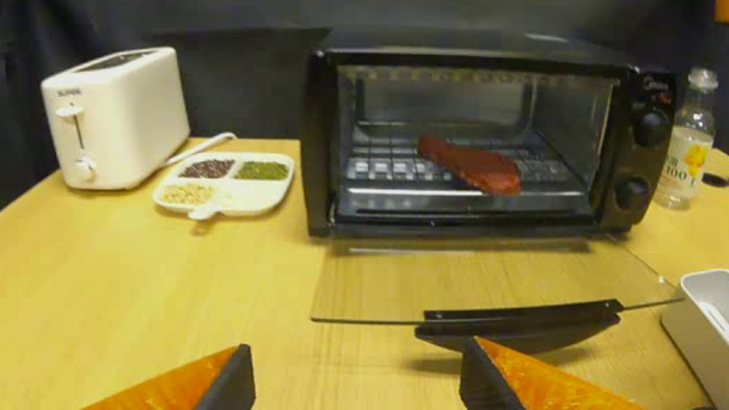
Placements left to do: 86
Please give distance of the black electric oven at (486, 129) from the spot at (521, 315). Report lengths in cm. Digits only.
37.3
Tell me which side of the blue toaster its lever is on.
The toaster isn't blue; it is white.
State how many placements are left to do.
There are 86 placements left to do.
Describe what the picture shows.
A black toaster oven with its glass door open and a reddish-brown piece of what looks like meat on its rack stands on a wooden surface, with a white toaster, a divided dish of grains or beans, a clear bottle and a white container around it, and two orange-and-black gripper fingers in front.
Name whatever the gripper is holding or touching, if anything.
Nothing.
